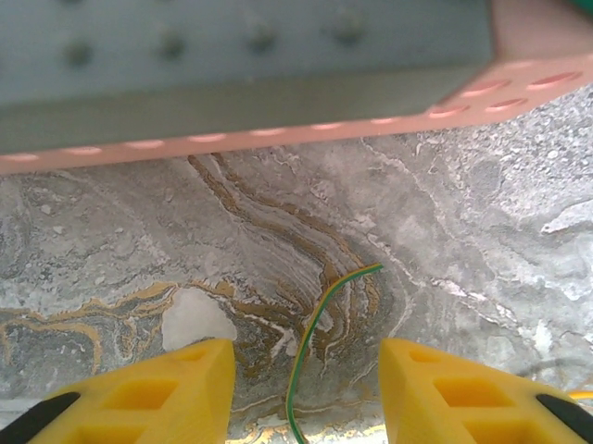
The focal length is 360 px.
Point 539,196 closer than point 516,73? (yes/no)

No

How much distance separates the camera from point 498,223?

Roughly 111 mm from the viewpoint.

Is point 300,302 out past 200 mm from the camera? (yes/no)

No

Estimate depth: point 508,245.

Point 508,245 sits about 111 mm away.

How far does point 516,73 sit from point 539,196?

63 mm

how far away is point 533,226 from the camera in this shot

That's 111 mm.

